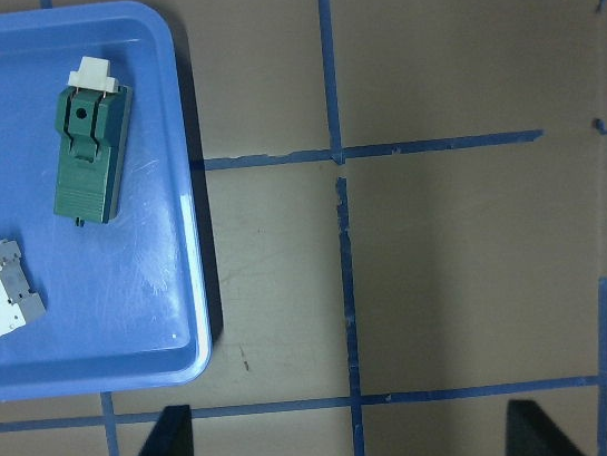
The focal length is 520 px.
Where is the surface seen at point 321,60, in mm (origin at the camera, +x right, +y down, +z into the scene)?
(16, -147, 455)

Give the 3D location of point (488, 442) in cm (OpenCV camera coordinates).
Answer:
(18.3, 21.2, 51.0)

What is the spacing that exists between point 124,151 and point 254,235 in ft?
0.45

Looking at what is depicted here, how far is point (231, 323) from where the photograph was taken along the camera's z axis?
1.608 ft

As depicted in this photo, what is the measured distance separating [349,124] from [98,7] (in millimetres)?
230

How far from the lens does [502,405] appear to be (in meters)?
0.50

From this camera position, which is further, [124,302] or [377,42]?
[124,302]

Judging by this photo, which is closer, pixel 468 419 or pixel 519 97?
pixel 519 97

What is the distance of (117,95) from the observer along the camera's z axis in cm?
42.9

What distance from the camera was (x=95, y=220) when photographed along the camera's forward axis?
44.5 cm

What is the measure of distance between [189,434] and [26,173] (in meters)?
0.40

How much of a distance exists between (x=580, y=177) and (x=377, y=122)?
0.19 meters

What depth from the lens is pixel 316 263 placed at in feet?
1.58

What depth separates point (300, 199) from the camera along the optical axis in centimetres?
47.3

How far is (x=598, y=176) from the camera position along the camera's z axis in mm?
472

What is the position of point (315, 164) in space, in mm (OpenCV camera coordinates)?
(11, -58, 469)

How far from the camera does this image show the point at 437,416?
0.51m

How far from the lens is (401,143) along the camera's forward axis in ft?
1.53

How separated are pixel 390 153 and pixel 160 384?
0.29 m

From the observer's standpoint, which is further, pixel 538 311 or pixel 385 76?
pixel 538 311

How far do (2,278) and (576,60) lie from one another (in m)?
0.54
